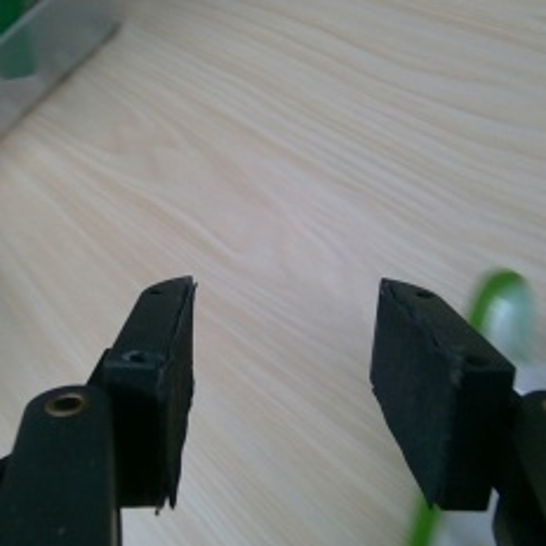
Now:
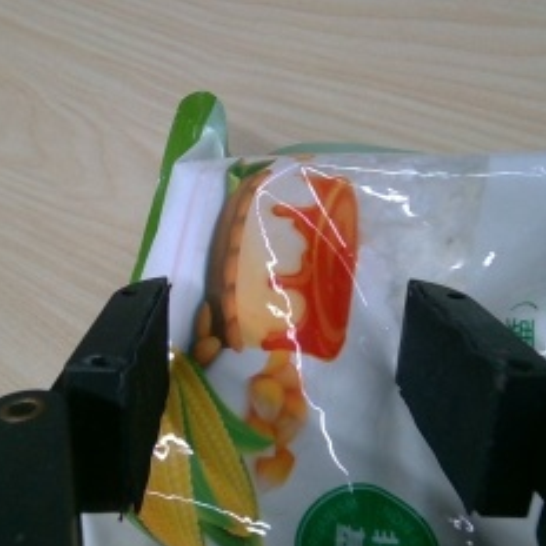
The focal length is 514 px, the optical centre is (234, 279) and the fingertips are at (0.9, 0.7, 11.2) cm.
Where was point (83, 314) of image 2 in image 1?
[335, 449]
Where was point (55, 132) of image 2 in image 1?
[302, 256]
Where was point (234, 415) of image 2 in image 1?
out of view
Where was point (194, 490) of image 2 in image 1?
out of view
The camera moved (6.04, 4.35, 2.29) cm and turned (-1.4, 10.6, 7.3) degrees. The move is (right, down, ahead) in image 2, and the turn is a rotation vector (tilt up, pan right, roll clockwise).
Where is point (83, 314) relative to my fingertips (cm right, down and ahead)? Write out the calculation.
Same point in image 1: (335, 449)
Lens distortion: small
Corrected for the turn = (335, 449) rotated by (1.4, -10.6, -7.3) degrees = (258, 424)
Parallax in x = 258 - 83 = 175 px
Pixels from centre = 258 - 234 = 24 px
Depth = (focal length * move right - pixels from centre * move ahead) / parallax = (514 * 6.04 - 24 * 2.29) / 175 = (3104.56 - 54.96) / 175 = 3049.6 / 175 = 17.4 cm
Right of the camera = (x - centre x) * depth / focal length = (83 - 234) * 17.4 / 514 = -5.1 cm
Down from the camera = (y - centre y) * depth / focal length = (314 - 279) * 17.4 / 514 = 1.2 cm
From the fingertips = (right, down, depth) - fingertips = (-5.1, 1.2, 17.4) - (0.9, 0.7, 11.2) = (-6.0, 0.5, 6.2) cm
Between the fingers? no
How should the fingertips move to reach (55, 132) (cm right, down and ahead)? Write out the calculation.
Same point in image 1: (302, 256)
Lens distortion: small
Corrected for the turn = (302, 256) rotated by (1.4, -10.6, -7.3) degrees = (203, 241)
Parallax in x = 203 - 55 = 148 px
Pixels from centre = 203 - 234 = -31 px
Depth = (focal length * move right - pixels from centre * move ahead) / parallax = (514 * 6.04 - (-31) * 2.29) / 148 = (3104.56 - (-70.99)) / 148 = 3175.55 / 148 = 21.5 cm
Right of the camera = (x - centre x) * depth / focal length = (55 - 234) * 21.5 / 514 = -7.5 cm
Down from the camera = (y - centre y) * depth / focal length = (132 - 279) * 21.5 / 514 = -6.1 cm
From the fingertips = (right, down, depth) - fingertips = (-7.5, -6.1, 21.5) - (0.9, 0.7, 11.2) = (-8.4, -6.8, 10.3) cm
Between the fingers? no
